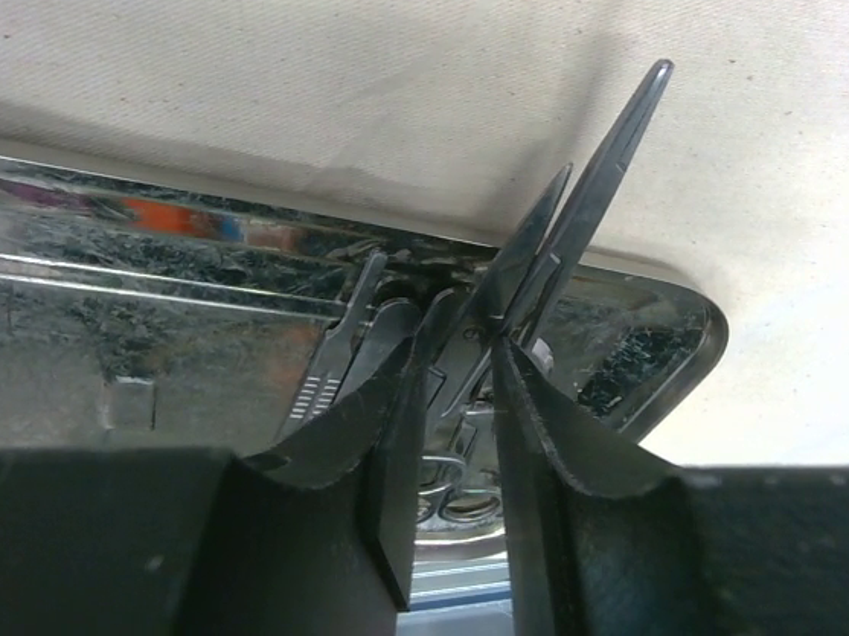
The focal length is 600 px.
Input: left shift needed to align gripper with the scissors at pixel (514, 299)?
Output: No.
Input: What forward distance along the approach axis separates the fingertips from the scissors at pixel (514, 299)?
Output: 0.009 meters.
